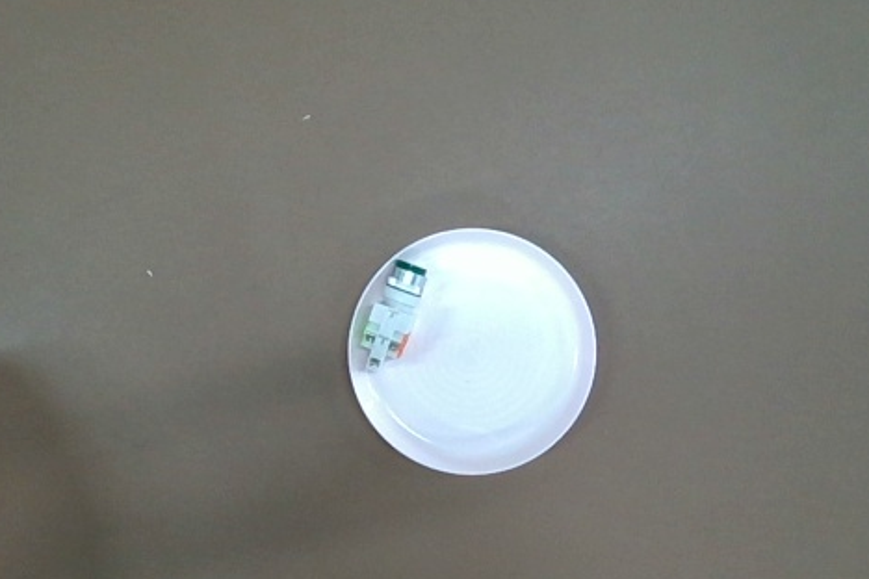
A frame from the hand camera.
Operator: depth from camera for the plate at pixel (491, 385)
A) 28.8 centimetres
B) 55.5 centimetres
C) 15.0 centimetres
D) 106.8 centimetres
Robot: B) 55.5 centimetres
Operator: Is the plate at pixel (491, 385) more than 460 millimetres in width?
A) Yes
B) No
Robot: B) No
